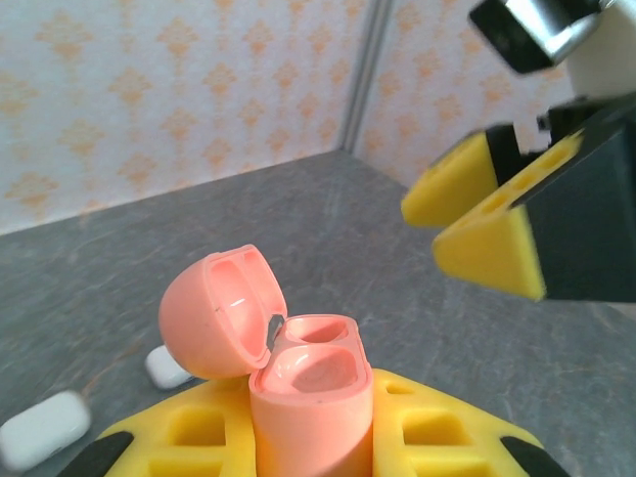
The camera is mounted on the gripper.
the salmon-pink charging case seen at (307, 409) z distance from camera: 2.3 inches.
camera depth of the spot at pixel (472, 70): 28.0 inches.
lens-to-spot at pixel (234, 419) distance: 2.6 inches.
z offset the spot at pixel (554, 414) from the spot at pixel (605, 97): 10.4 inches.
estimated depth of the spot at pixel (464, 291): 23.0 inches.
